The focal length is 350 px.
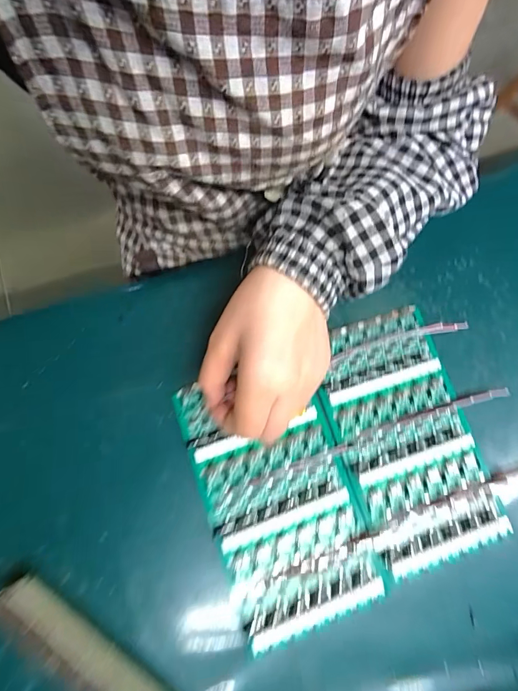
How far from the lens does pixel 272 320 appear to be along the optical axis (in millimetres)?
218

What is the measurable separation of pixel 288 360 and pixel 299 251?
2.75 inches

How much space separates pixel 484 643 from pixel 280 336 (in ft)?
0.857

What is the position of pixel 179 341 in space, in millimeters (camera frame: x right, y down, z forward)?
(-65, -3, 291)

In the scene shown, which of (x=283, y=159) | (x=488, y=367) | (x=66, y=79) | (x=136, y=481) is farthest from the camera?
(x=488, y=367)

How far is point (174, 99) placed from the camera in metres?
0.197

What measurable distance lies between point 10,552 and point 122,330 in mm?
173

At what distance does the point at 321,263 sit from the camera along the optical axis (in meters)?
0.228

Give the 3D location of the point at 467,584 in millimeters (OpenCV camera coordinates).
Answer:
(151, 173, 254)

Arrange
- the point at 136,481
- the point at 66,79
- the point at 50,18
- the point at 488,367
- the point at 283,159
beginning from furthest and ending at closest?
the point at 488,367 > the point at 136,481 > the point at 283,159 > the point at 66,79 > the point at 50,18

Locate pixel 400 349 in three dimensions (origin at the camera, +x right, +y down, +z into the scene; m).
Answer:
(0.118, 0.003, 0.290)

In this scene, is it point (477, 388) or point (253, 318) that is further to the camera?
point (477, 388)

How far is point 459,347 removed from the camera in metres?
0.295

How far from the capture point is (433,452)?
26.9cm

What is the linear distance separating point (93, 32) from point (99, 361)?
20.9cm

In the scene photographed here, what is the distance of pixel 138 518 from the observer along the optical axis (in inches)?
10.21

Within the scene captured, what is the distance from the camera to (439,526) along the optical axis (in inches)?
10.17

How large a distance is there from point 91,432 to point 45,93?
220 millimetres

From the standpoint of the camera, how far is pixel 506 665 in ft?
0.799

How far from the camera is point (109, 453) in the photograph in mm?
269

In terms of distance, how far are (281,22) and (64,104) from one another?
0.412 feet

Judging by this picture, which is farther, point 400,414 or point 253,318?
point 400,414

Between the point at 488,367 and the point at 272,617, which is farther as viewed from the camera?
the point at 488,367
